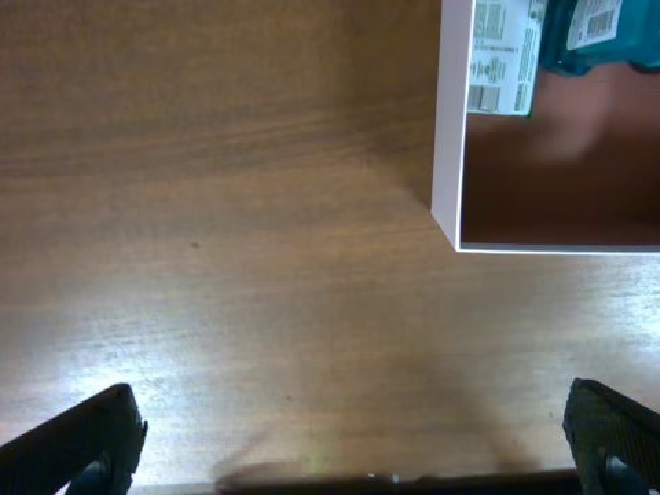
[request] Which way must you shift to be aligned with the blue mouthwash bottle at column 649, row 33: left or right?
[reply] Right.
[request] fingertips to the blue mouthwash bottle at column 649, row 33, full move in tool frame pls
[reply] Right: 12.4 cm, up: 7.2 cm, forward: 13.9 cm.
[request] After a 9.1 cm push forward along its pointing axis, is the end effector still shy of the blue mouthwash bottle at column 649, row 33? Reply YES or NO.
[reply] YES.
